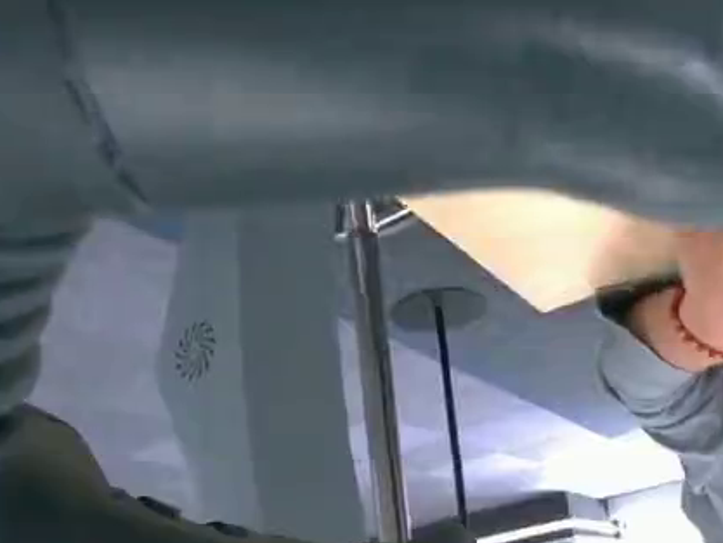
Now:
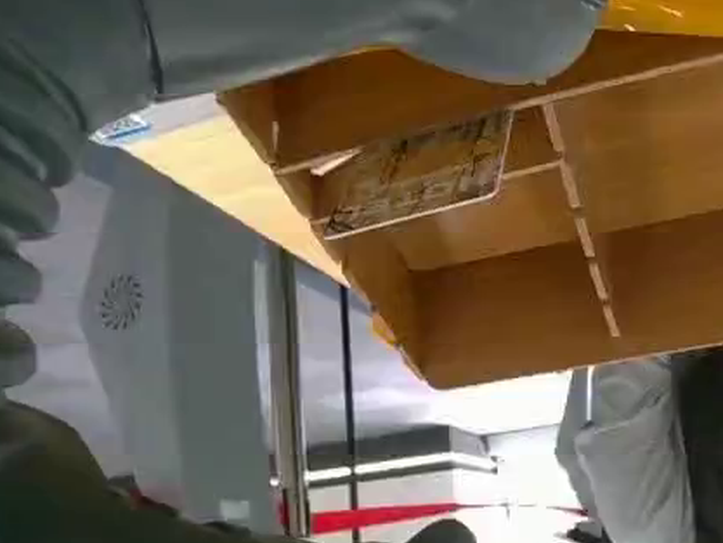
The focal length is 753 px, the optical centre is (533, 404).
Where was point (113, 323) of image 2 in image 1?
[188, 373]
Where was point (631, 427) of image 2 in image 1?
out of view
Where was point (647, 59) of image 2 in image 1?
out of view
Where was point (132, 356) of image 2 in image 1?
[208, 409]
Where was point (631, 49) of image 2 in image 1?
out of view
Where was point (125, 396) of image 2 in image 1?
[203, 454]
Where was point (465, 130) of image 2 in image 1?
out of view
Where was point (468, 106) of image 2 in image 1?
out of view
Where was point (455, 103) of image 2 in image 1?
out of view
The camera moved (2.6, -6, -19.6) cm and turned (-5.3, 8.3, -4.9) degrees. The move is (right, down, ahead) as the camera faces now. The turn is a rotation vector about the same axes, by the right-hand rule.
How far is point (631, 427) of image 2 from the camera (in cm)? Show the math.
Same point in image 1: out of view, so can't triangulate
Depth ≈ 83.4 cm
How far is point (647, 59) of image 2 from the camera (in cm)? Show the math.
Same point in image 1: out of view, so can't triangulate
Depth ≈ 22.6 cm
